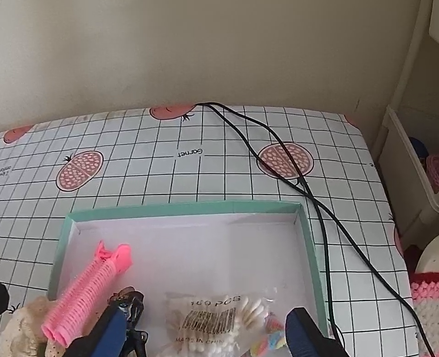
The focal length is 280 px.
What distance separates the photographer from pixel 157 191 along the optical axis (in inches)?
12.05

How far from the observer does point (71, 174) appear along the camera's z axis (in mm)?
332

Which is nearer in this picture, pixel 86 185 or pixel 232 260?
pixel 232 260

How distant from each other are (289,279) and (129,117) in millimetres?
314

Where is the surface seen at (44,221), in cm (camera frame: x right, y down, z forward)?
(-20.7, 4.2, 28.4)

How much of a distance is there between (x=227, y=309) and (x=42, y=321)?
0.14 meters

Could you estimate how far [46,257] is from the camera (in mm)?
252

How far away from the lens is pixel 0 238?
27.0 cm

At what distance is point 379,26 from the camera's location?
1.087 ft

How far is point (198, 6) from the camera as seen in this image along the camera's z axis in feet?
1.15

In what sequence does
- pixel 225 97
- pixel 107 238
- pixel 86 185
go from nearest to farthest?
pixel 107 238 → pixel 86 185 → pixel 225 97

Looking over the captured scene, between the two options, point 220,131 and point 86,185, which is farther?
point 220,131

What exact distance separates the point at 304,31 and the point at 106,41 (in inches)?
11.68

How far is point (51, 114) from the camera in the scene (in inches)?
18.65

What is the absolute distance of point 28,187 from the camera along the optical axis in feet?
1.06

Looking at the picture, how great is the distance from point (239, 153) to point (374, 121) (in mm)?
294

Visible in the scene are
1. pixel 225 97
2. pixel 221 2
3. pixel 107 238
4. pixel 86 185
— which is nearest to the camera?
pixel 107 238

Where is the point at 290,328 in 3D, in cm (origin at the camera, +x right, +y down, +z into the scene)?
(2.8, 5.6, 9.4)

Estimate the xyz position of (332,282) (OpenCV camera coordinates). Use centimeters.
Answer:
(10.6, 9.2, 23.2)

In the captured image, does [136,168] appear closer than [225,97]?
Yes

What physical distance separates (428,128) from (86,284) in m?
0.56

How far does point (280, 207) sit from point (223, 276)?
0.274 ft

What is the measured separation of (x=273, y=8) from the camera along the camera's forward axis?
345 mm
